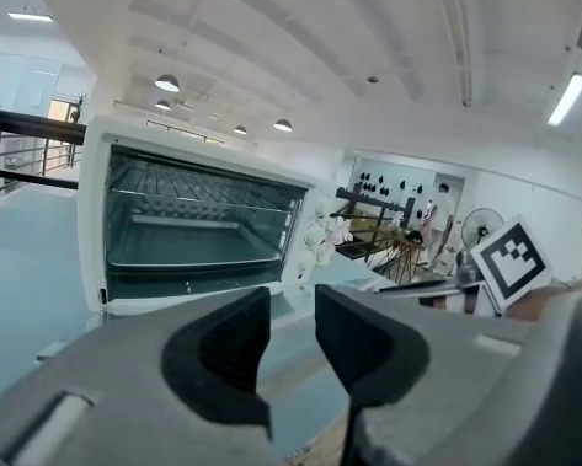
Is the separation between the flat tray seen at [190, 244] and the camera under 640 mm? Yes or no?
yes
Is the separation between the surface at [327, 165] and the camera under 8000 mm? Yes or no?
yes
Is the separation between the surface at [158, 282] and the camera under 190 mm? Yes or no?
no
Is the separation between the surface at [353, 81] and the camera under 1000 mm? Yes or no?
no
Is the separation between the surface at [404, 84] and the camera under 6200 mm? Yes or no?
yes
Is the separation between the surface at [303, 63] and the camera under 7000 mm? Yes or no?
yes
